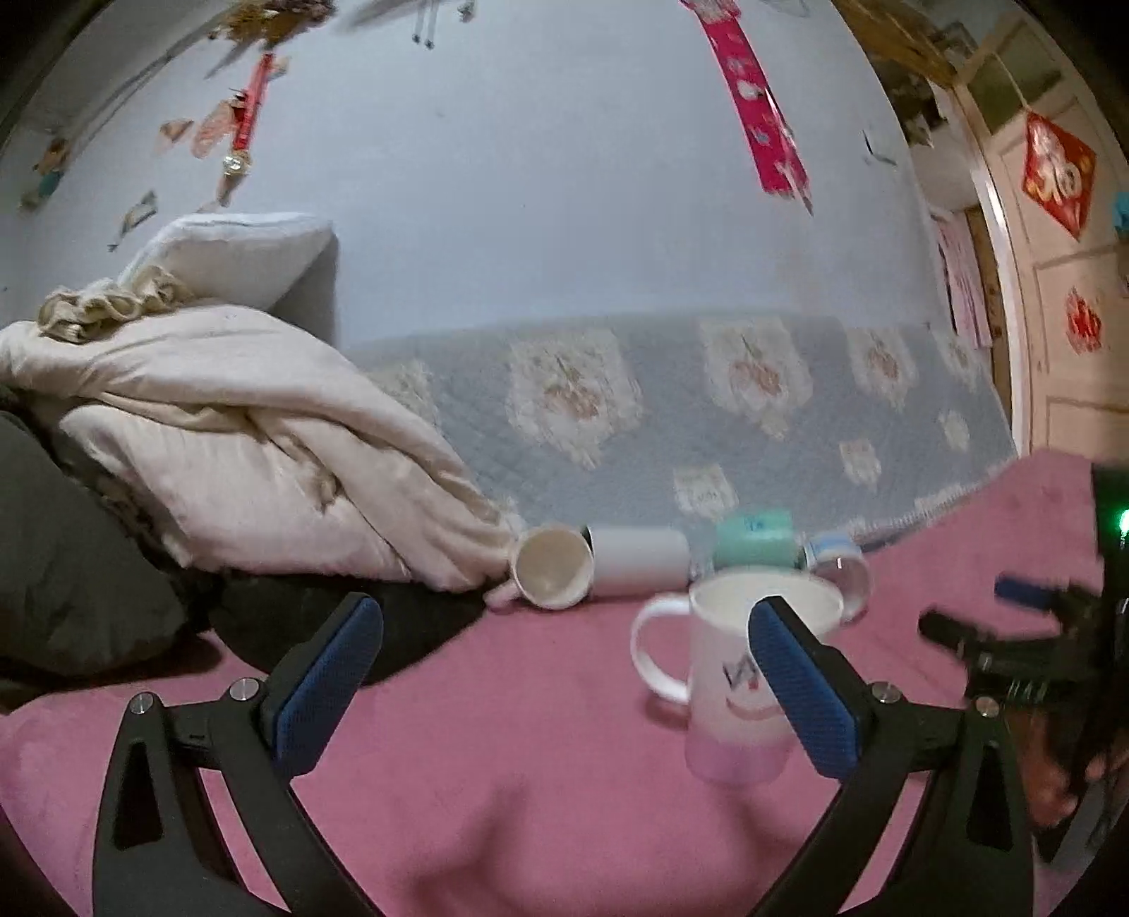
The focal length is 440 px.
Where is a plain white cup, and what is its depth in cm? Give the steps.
Position in the image: (550, 559)
Endpoints: (537, 606), (541, 527)
Size in pixels = sqrt((541 - 537)**2 + (606 - 527)**2) = 79 px
Actual size ~ 7.9 cm
Distance = focal length * actual size / size in pixels = 440 * 7.9 / 79 = 44.0 cm
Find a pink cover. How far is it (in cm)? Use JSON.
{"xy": [515, 775], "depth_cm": 19.6}
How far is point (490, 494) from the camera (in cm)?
58.8
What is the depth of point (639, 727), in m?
0.235
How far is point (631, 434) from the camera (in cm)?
59.8
